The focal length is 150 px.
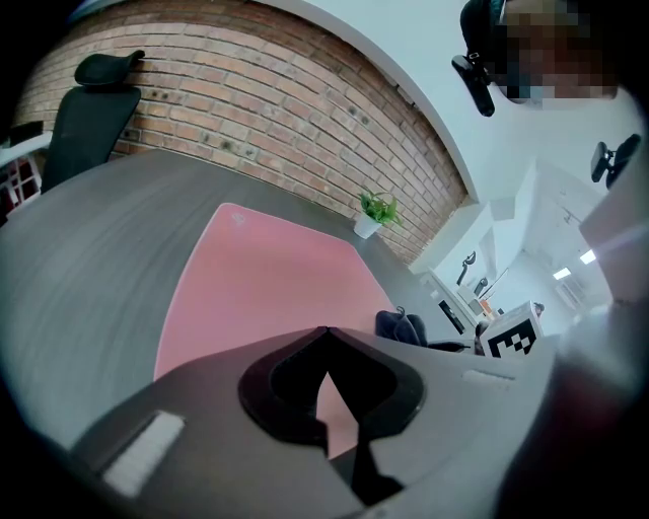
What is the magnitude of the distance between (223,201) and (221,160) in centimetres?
34.1

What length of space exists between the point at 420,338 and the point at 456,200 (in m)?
1.296

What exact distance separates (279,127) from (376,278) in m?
0.649

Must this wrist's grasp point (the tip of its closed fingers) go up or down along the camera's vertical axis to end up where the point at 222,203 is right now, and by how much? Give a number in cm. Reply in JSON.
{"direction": "up", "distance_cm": 17.5}

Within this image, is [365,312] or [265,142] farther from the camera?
[265,142]

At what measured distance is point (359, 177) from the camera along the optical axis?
695 millimetres

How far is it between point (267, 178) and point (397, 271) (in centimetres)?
65.6

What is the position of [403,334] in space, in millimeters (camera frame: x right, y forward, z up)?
(132, 229, -136)

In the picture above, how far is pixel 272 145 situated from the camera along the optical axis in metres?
0.511

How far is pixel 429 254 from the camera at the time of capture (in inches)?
46.16

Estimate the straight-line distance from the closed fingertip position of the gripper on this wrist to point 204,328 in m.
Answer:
0.133

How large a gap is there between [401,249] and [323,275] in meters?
1.015

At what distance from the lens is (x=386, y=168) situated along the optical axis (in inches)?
27.41

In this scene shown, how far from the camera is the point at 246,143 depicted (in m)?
0.476

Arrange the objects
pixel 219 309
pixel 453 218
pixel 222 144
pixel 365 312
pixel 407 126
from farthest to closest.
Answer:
1. pixel 453 218
2. pixel 407 126
3. pixel 222 144
4. pixel 365 312
5. pixel 219 309

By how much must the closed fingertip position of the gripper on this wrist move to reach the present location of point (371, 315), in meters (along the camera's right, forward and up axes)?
(0.080, 0.167, -0.064)

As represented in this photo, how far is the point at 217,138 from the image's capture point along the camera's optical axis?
42.5 centimetres

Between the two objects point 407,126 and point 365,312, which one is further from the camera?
point 407,126

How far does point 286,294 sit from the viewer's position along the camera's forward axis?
8.50 inches

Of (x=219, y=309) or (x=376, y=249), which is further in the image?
(x=376, y=249)

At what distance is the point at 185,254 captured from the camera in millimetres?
166

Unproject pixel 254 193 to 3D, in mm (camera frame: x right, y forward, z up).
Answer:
(-230, 442, 198)

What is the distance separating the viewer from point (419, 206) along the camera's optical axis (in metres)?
0.906

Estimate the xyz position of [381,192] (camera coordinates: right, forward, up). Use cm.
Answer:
(30.3, 77.3, 34.4)

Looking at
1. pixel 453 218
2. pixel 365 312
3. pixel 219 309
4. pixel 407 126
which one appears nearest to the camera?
pixel 219 309

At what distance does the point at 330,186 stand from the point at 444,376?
744 millimetres

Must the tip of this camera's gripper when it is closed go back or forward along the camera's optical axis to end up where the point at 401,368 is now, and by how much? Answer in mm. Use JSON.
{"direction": "back", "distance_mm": 60}
